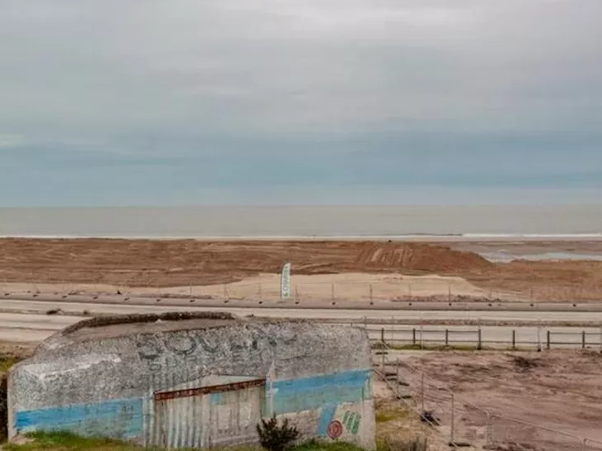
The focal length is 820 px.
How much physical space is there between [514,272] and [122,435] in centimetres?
5377

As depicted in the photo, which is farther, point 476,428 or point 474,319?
point 474,319

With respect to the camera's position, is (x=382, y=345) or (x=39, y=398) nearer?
(x=39, y=398)

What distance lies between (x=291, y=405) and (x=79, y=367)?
16.7ft

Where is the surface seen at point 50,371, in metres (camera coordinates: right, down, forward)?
(-4.94, 2.89, 16.04)

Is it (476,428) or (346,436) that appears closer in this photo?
(346,436)

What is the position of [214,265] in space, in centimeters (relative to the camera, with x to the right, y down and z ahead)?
(-749, 342, 7053)

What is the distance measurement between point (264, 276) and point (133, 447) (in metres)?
47.5

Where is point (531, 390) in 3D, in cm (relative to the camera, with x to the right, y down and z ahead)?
(802, 575, 2952)

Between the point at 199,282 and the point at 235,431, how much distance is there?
1718 inches

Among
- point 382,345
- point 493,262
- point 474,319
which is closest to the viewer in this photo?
point 382,345

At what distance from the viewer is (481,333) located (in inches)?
1619

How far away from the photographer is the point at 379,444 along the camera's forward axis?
21470 mm

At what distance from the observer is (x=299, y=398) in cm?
1906

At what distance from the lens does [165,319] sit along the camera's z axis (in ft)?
70.6

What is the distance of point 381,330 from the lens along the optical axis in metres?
39.7

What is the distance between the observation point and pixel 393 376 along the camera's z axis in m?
30.3

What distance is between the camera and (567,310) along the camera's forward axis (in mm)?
49569

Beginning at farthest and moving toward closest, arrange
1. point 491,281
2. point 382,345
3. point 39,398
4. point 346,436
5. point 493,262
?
point 493,262, point 491,281, point 382,345, point 346,436, point 39,398

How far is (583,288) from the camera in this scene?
2334 inches

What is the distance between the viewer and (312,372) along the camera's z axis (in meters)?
19.3

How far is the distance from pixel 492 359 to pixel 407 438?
1197 cm

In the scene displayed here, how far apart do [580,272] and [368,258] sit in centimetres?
1802
